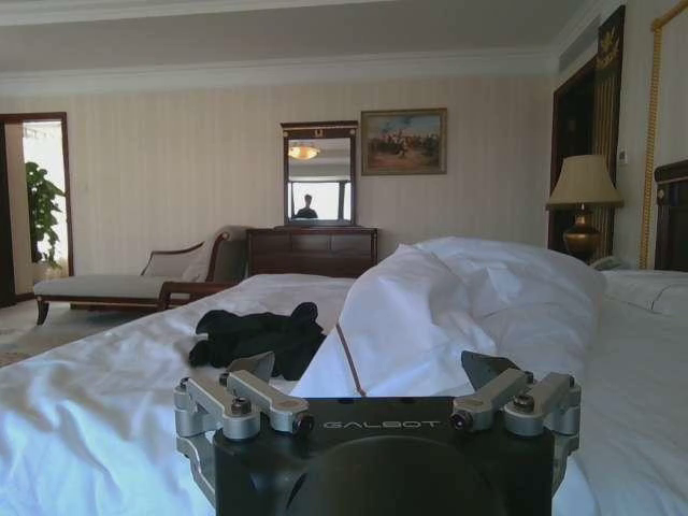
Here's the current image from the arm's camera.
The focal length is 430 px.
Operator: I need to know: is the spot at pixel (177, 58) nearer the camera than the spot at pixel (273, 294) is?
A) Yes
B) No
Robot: B
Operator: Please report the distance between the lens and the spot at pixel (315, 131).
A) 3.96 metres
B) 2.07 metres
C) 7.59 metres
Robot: A
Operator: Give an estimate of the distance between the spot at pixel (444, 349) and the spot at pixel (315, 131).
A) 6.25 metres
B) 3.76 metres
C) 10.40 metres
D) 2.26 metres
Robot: B
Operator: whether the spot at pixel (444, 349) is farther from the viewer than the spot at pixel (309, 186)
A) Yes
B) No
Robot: B
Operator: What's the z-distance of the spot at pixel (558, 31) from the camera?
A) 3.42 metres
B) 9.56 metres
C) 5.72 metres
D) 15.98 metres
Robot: A
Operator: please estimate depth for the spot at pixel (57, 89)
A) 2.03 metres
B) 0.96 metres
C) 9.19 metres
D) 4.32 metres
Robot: D
